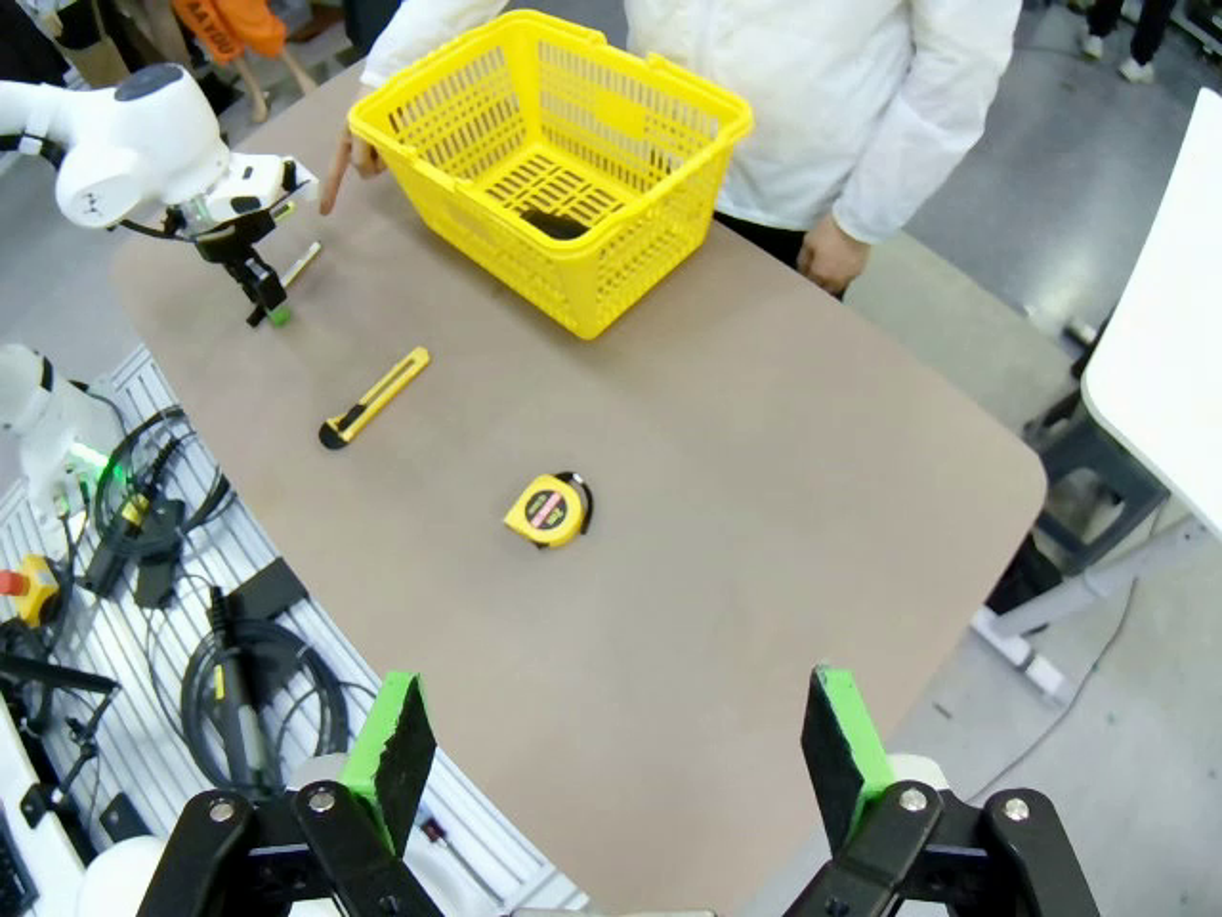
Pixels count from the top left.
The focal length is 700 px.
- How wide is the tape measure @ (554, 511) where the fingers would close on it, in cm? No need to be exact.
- 6 cm
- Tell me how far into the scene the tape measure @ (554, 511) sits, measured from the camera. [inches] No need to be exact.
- 24 in
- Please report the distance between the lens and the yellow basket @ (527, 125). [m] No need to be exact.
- 0.79 m
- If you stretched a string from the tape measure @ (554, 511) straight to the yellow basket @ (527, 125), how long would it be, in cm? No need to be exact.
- 51 cm
